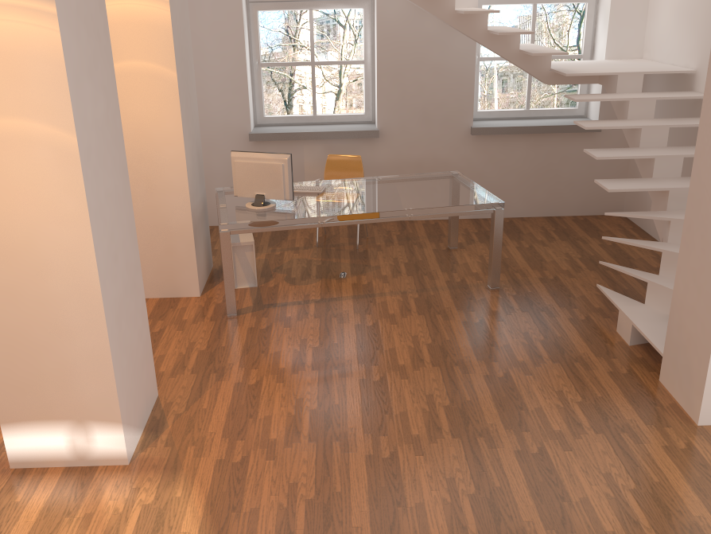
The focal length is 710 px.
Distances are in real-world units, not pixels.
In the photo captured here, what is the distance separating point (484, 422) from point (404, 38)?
14.1 feet

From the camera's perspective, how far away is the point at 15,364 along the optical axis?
351cm

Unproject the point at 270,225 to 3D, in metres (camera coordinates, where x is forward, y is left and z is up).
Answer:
(5.26, 0.64, 0.31)

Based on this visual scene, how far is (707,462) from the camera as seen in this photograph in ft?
12.2

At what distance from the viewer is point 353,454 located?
3.81 meters

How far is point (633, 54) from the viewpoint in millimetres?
7116

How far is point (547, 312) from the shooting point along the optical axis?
5439mm

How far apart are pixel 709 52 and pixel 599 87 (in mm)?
1474

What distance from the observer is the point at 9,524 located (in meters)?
3.33

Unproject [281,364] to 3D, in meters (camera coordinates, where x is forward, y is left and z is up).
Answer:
(4.74, 0.50, -0.66)

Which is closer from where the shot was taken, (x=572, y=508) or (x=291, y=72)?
(x=572, y=508)

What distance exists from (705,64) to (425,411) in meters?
3.97

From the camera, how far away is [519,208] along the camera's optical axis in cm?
766

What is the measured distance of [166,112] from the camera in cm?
527

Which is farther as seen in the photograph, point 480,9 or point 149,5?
point 480,9

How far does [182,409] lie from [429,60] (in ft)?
14.6

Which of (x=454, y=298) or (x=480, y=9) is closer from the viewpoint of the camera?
(x=454, y=298)

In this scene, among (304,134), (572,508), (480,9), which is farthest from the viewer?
(304,134)

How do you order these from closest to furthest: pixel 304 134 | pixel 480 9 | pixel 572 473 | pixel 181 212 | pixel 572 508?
pixel 572 508 → pixel 572 473 → pixel 181 212 → pixel 480 9 → pixel 304 134

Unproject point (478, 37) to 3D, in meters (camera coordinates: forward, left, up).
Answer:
(6.35, -1.10, 2.07)

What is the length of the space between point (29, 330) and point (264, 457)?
53.9 inches

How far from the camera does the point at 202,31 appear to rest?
688 cm

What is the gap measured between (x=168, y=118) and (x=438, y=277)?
8.51ft
